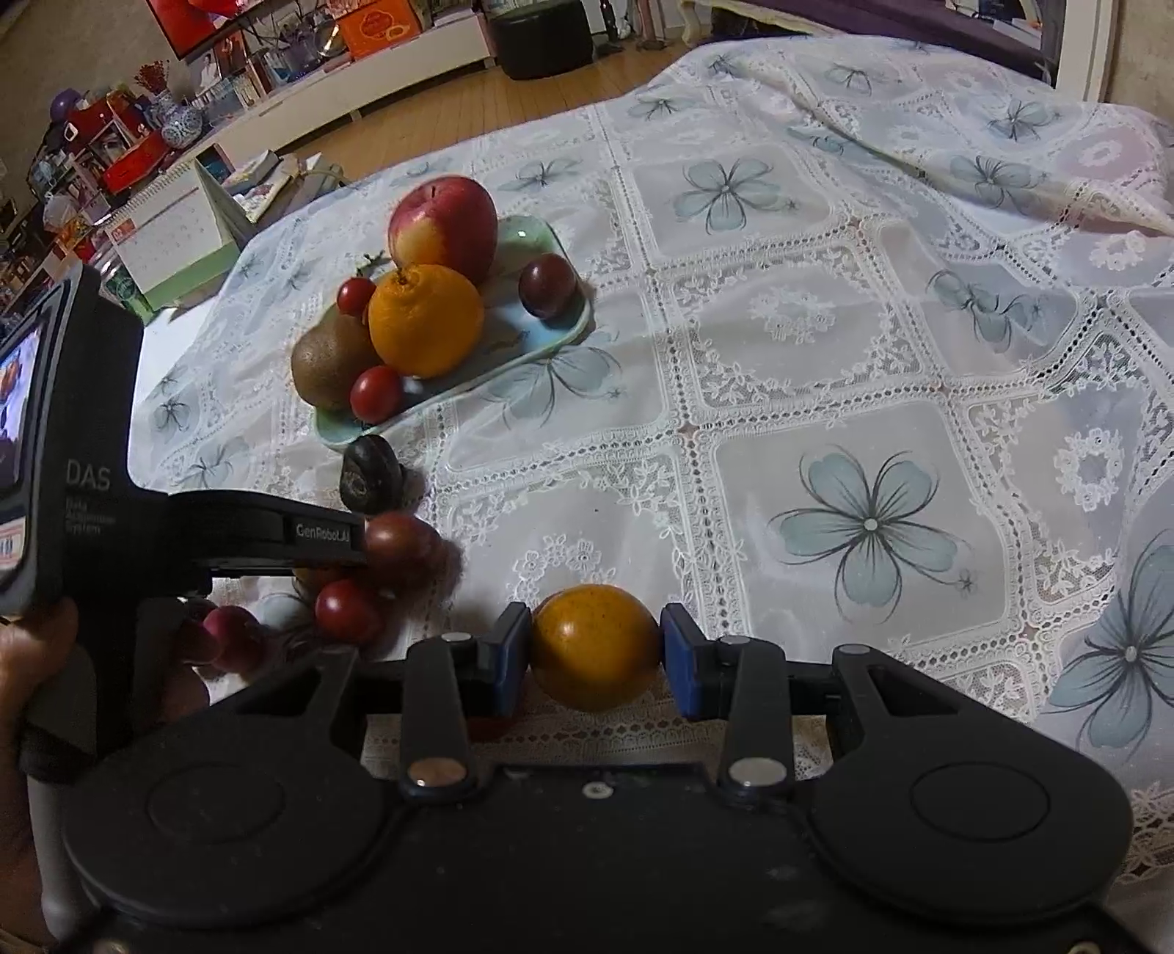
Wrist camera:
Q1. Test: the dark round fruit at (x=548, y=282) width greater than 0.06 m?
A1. No

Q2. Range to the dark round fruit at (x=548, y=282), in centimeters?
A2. 30.6 cm

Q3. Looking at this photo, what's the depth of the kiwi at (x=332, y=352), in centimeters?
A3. 30.2 cm

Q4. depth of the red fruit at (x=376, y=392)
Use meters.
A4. 0.298 m

